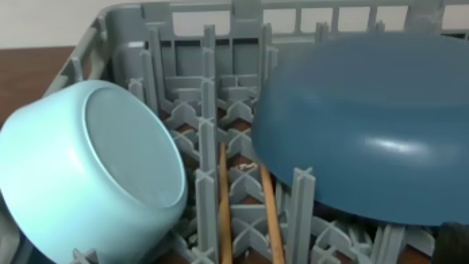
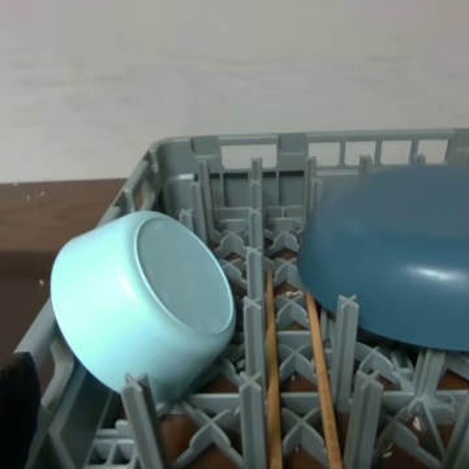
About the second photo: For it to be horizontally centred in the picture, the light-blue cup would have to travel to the right.
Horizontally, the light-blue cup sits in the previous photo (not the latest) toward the left.
